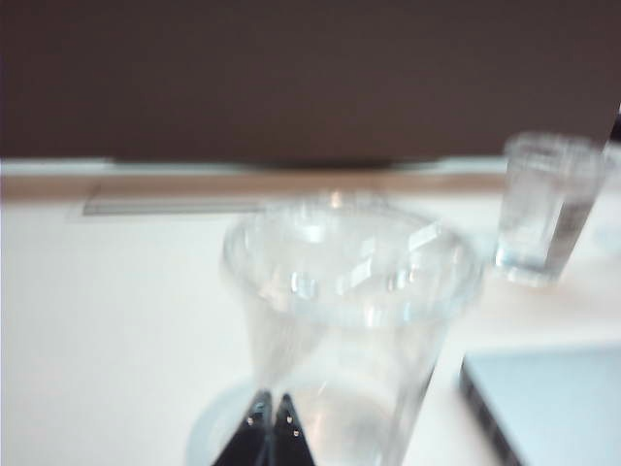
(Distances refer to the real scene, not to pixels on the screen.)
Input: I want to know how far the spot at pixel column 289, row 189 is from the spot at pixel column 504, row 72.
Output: 0.36m
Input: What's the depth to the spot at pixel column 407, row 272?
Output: 0.44m
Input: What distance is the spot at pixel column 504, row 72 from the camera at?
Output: 0.65m
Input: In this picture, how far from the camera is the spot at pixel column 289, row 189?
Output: 0.63m
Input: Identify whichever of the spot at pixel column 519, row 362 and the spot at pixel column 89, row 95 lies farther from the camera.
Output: the spot at pixel column 89, row 95
